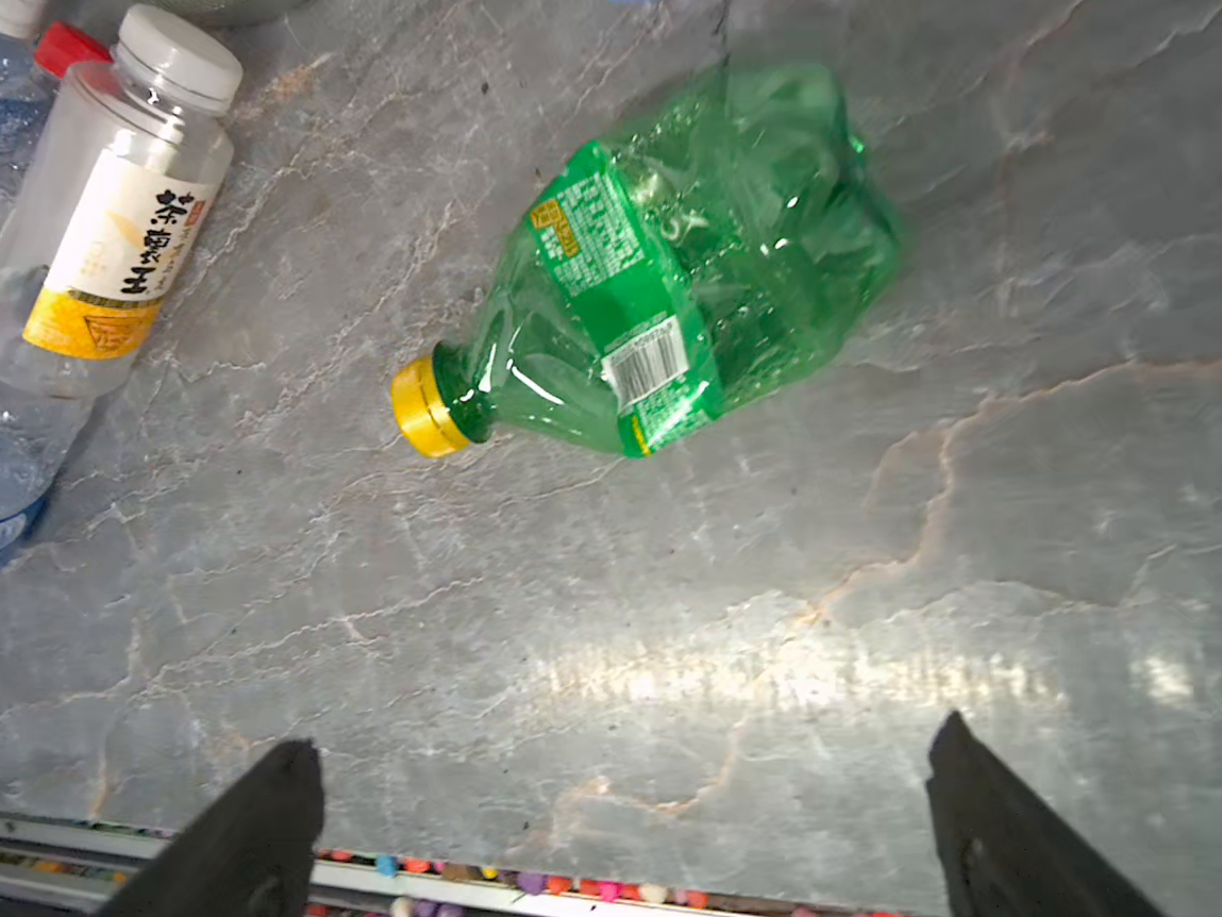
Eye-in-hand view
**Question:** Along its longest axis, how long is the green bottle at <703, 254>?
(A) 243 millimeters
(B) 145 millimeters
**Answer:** B

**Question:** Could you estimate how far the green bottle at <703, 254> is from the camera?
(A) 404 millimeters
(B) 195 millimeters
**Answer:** B

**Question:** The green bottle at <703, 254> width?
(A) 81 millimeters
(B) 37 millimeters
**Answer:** A

